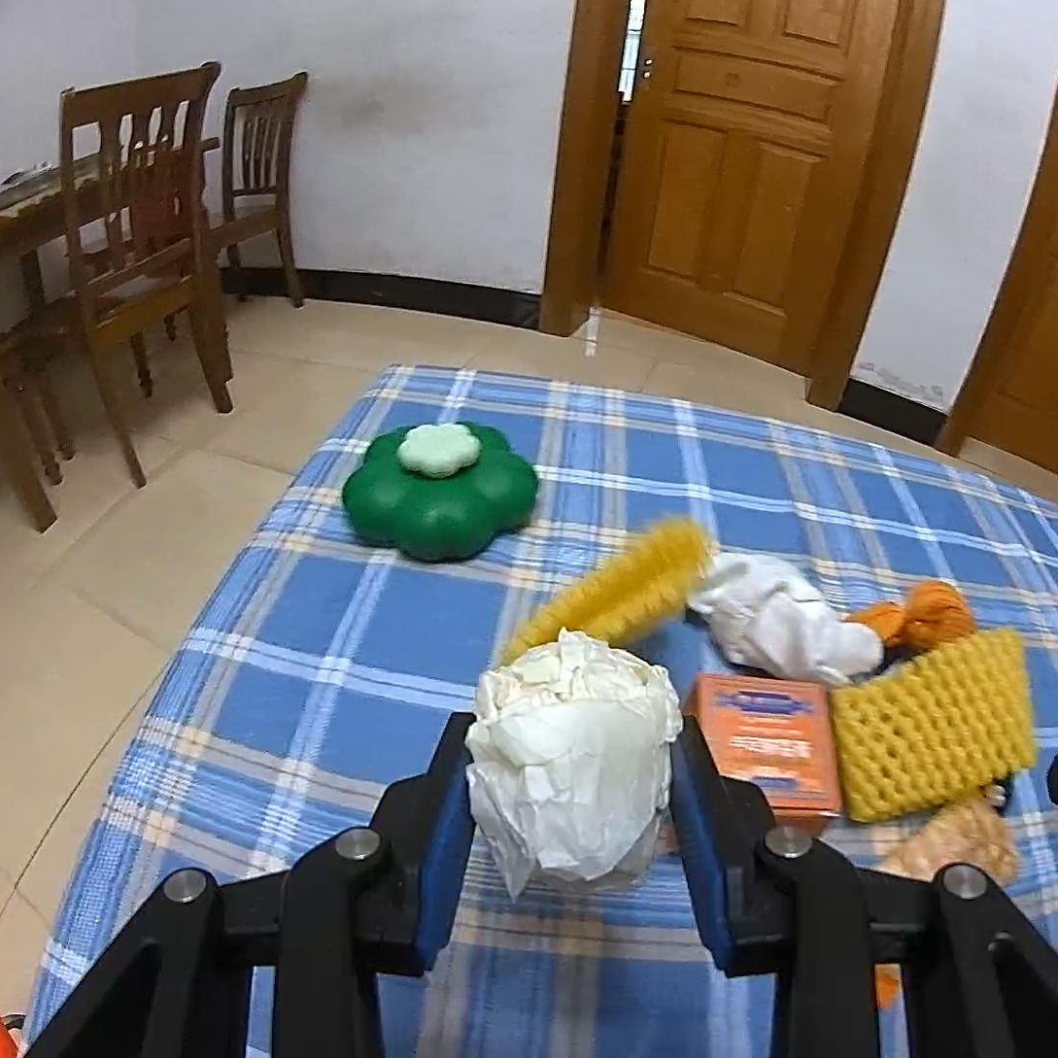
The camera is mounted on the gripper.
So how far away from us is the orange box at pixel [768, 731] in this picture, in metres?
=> Approximately 0.170 metres.
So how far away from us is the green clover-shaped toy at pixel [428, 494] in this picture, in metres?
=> Approximately 0.262 metres.
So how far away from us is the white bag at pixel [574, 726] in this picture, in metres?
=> Approximately 0.095 metres.
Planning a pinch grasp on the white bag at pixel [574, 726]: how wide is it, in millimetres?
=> Approximately 35 millimetres.
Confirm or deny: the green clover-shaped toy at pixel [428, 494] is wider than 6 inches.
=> No.
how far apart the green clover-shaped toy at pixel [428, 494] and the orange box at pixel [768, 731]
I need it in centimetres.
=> Approximately 17.7 centimetres.
